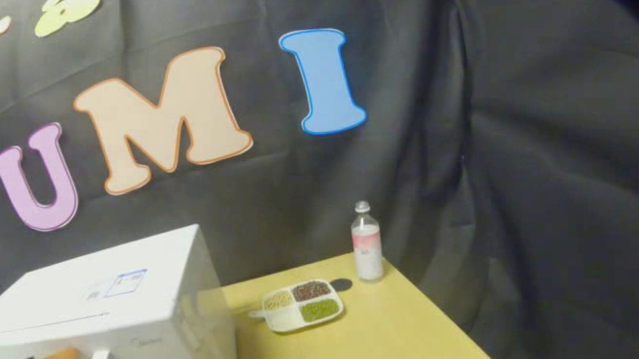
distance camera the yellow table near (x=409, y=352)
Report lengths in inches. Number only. 15.7
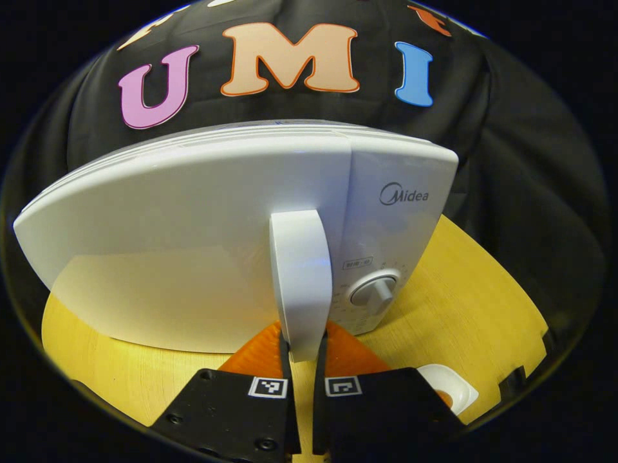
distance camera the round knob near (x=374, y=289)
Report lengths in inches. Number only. 5.4
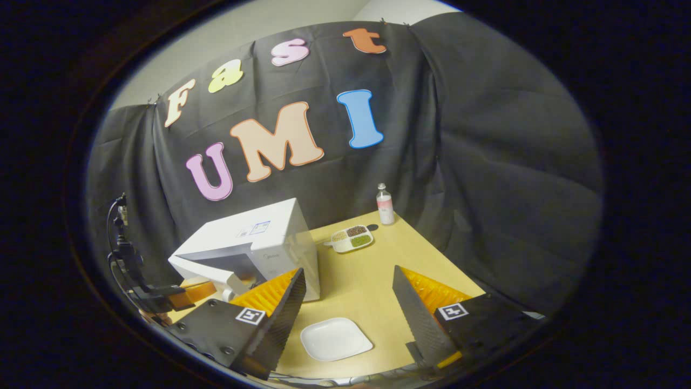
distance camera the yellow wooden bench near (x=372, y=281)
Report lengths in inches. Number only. 16.9
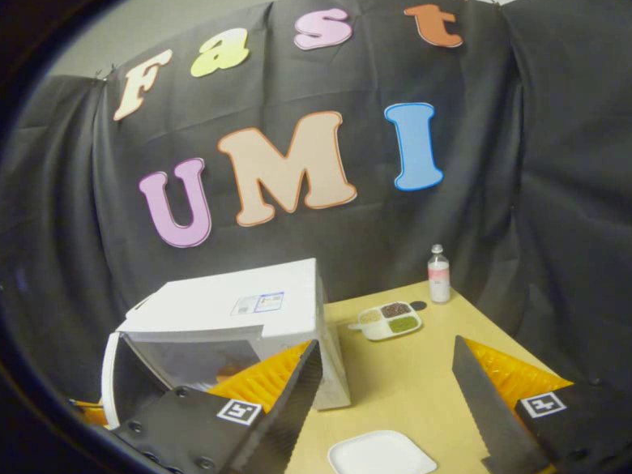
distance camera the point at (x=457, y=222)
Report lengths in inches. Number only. 29.2
